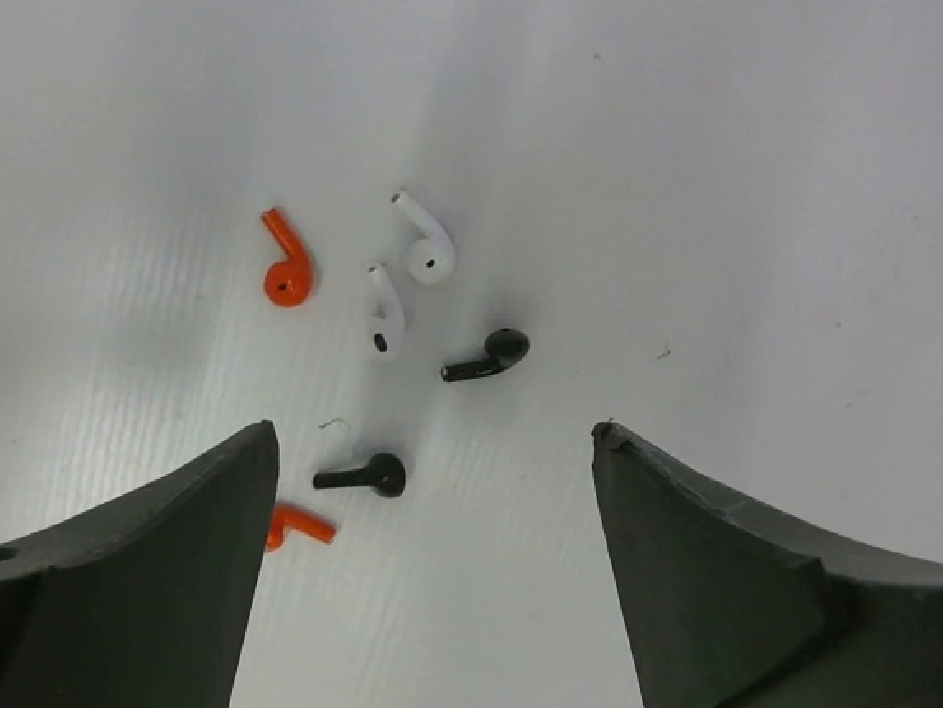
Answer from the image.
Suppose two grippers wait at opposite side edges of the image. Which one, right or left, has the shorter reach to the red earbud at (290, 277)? left
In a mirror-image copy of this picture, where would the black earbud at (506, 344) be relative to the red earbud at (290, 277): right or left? left
